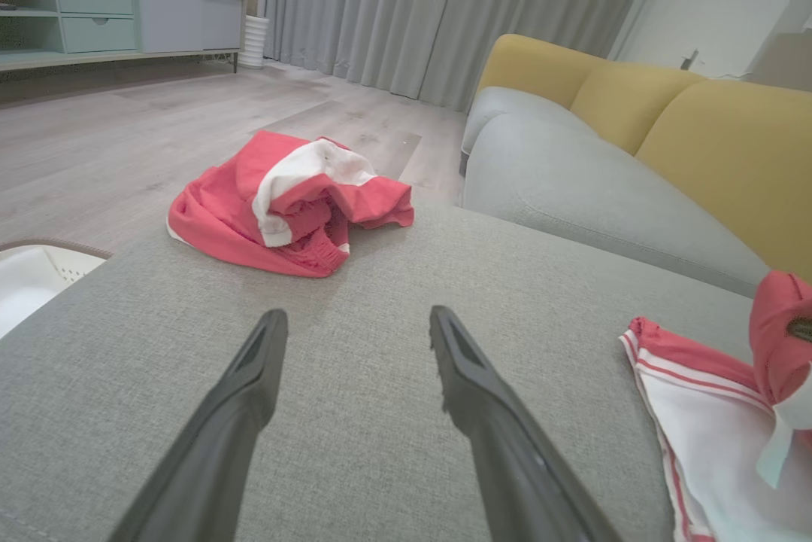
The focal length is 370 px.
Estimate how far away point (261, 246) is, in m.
0.28
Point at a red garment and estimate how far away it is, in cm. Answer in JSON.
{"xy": [264, 213], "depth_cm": 23.4}
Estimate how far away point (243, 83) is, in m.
2.53
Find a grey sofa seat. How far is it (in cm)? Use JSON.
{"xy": [555, 181], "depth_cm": 74.2}
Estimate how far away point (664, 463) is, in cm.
21.1
